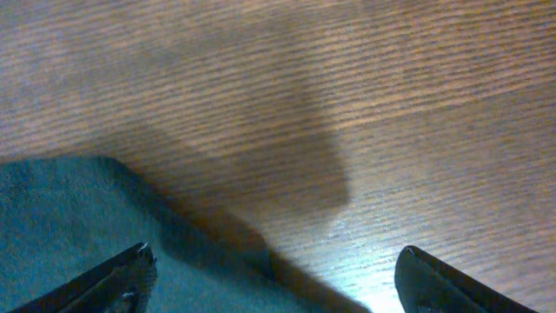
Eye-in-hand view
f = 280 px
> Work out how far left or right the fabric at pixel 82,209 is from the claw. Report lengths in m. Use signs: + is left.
0.083
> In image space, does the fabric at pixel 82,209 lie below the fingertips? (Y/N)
N
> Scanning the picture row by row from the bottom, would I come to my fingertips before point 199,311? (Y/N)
N
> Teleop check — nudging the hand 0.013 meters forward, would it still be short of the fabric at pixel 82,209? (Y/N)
Y
